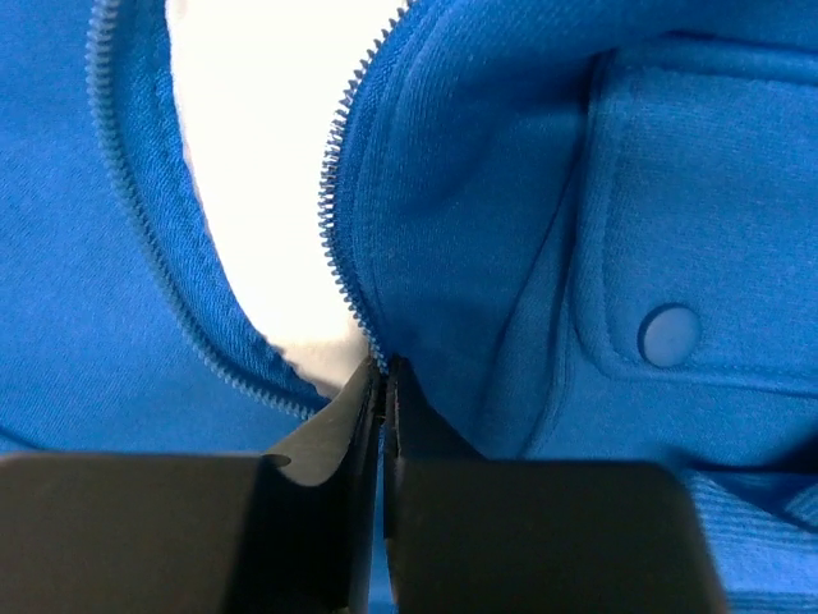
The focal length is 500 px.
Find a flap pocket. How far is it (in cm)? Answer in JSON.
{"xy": [697, 275], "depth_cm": 12.1}
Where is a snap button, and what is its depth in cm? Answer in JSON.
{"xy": [671, 329], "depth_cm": 12.4}
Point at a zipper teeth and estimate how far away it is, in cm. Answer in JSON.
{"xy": [194, 331], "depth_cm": 14.0}
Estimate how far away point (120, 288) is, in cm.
14.1
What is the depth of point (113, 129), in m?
0.119
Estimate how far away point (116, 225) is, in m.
0.135
